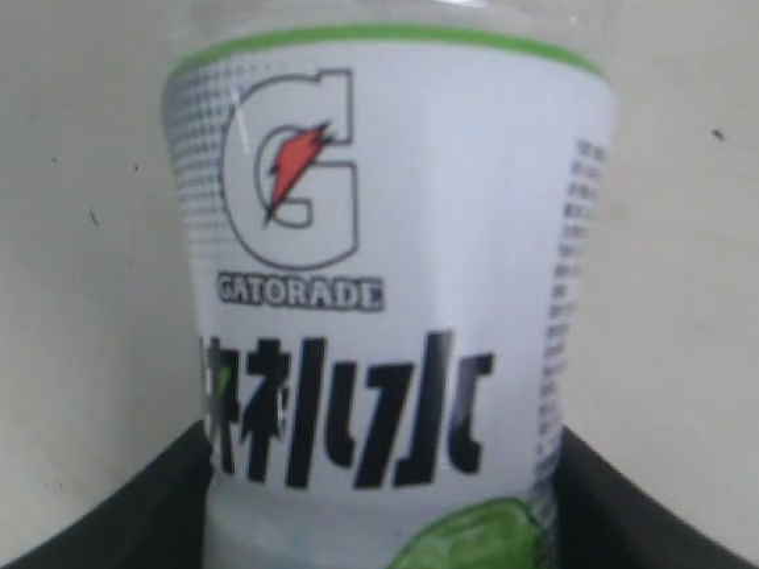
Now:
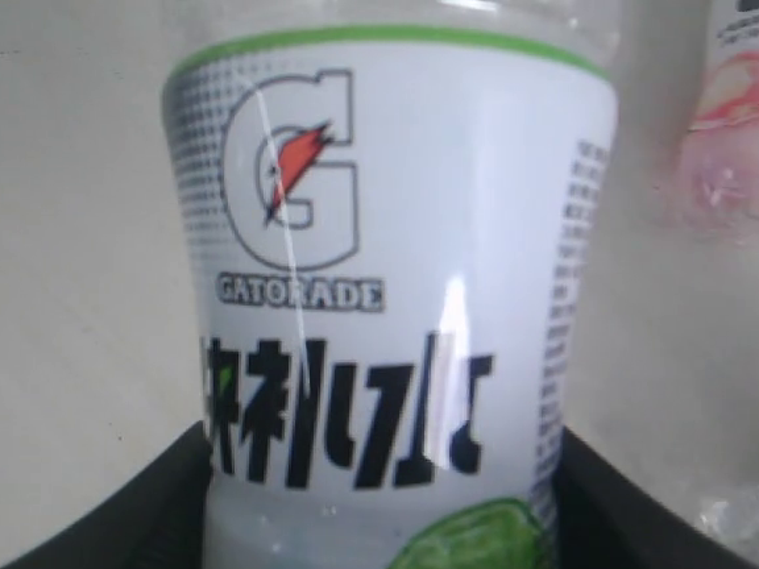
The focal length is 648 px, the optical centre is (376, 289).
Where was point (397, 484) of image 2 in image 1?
moved
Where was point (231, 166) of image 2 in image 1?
moved
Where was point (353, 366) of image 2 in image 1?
moved
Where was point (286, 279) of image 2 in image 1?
moved
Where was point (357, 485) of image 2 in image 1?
moved
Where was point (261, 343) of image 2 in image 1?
moved
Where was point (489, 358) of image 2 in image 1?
moved
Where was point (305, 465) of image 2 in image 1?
moved
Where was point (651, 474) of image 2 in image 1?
out of view
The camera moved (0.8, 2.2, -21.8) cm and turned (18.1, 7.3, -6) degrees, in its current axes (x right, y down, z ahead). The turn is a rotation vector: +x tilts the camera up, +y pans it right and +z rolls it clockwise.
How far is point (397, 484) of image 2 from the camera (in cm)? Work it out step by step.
Match in image 1: it moved, so can't triangulate
Depth: about 8.5 cm
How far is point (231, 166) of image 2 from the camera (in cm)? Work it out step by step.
Match in image 1: it moved, so can't triangulate
Depth: about 8.4 cm
